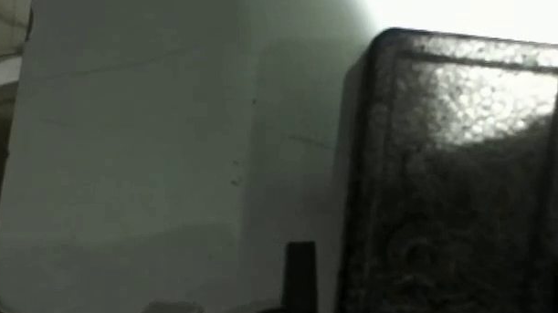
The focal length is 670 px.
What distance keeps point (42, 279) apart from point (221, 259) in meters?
0.055

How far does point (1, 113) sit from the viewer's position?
3.086 feet

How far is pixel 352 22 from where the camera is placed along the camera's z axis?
18.9 centimetres

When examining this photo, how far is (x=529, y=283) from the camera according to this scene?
0.152 metres

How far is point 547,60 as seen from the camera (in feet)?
0.501

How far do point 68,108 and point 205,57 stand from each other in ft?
0.146

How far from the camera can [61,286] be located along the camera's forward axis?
0.655ft

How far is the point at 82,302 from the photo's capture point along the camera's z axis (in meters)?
0.198

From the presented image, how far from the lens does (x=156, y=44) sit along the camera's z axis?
0.201 metres

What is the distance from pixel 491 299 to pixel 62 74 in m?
0.139

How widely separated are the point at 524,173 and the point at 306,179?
6.1cm

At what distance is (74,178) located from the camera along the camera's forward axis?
20.3 cm

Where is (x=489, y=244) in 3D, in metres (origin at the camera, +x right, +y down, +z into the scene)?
(0.050, 0.021, 0.155)

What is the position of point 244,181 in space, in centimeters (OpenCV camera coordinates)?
(-1.0, 0.7, 19.3)

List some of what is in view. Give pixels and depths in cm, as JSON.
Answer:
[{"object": "small white tabletop", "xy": [132, 156], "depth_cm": 20.0}, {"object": "board eraser", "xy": [479, 119], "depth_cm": 15.6}]
